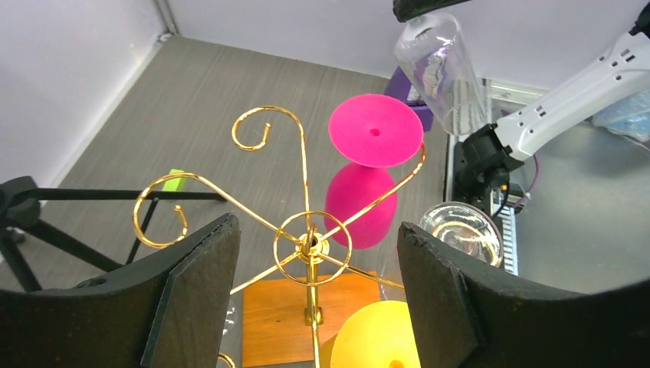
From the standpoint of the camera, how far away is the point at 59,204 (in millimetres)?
593

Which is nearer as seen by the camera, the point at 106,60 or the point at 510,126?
the point at 510,126

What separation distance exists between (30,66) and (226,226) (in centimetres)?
65.0

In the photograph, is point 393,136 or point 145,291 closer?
point 145,291

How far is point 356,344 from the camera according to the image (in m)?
0.189

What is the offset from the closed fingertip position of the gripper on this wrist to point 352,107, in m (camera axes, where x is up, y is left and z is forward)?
(0.083, -0.027, 0.130)

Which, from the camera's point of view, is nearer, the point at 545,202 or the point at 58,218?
the point at 58,218

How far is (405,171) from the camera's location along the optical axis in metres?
0.656

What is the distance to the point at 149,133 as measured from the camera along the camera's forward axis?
2.220 feet

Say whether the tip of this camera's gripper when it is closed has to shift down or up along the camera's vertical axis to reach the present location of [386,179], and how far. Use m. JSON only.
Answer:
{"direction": "up", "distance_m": 0.023}

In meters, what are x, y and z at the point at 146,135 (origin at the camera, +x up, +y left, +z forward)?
(0.102, 0.365, 0.675)

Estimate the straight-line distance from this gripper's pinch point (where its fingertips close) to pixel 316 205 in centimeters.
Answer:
46.4

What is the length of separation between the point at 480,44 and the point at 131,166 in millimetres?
768

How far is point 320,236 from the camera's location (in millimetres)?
241

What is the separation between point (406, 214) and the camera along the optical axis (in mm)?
611

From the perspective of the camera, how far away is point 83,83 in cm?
65.0

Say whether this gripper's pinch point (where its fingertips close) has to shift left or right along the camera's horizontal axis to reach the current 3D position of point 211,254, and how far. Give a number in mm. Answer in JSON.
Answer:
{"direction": "left", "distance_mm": 35}

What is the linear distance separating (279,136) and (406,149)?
463 mm

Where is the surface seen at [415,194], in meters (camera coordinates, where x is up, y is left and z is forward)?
(-0.018, -0.172, 0.633)

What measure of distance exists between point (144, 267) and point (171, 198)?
0.440 metres

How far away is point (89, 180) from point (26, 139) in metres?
0.113

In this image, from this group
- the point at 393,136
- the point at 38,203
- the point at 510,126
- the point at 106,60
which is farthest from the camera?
the point at 106,60

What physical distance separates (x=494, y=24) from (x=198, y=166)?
0.666m

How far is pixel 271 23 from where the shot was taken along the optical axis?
0.786m

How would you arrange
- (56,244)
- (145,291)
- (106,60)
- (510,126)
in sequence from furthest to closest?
(106,60)
(510,126)
(56,244)
(145,291)

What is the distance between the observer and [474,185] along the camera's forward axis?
1.924ft

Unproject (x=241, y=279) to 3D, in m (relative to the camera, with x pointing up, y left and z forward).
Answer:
(-0.155, 0.136, 0.541)
